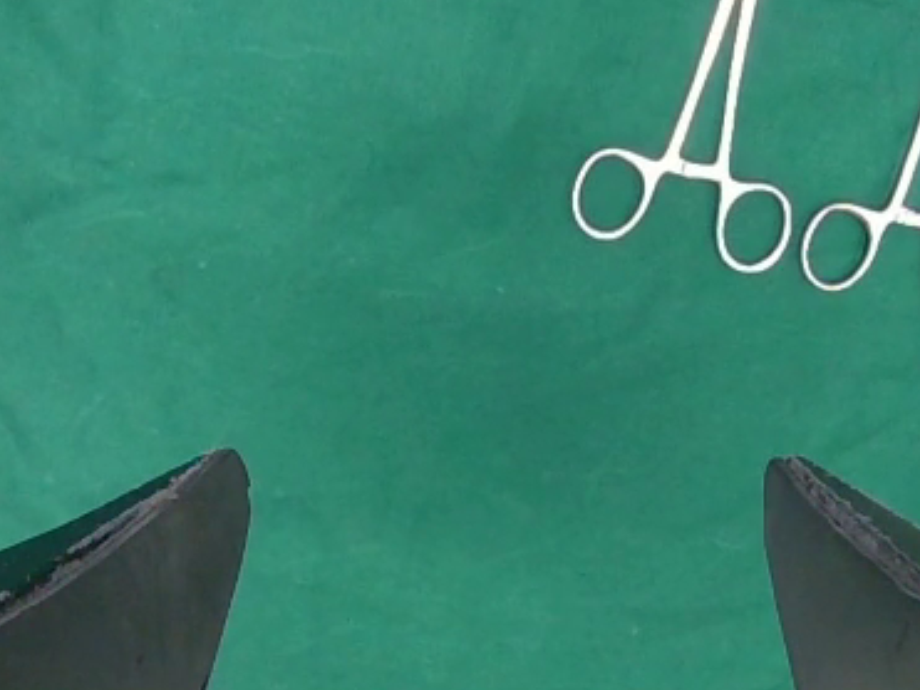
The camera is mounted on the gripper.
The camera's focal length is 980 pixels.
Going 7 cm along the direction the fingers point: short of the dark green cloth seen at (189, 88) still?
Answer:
yes
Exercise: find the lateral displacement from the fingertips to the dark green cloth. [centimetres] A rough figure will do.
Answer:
10 cm left
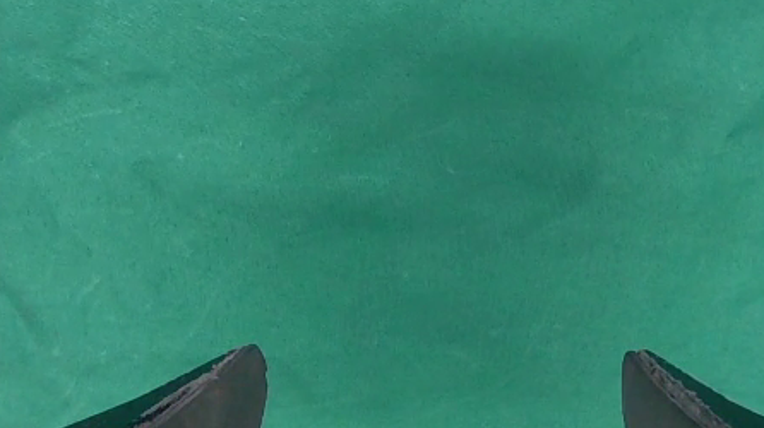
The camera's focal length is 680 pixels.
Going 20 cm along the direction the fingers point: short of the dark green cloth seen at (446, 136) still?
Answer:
no
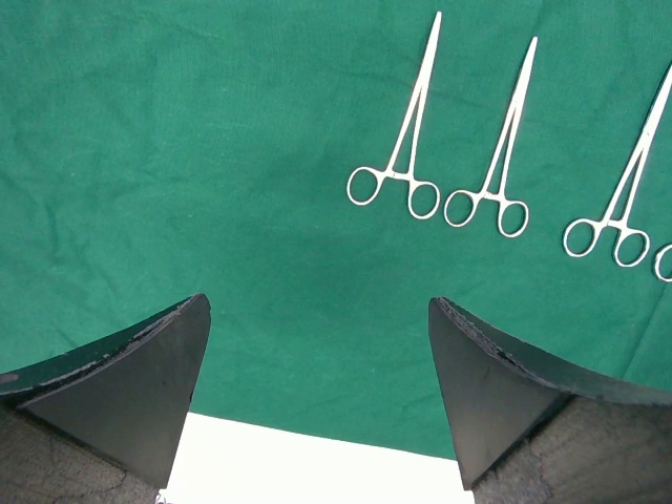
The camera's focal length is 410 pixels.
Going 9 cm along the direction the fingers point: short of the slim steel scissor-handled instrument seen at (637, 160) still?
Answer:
yes
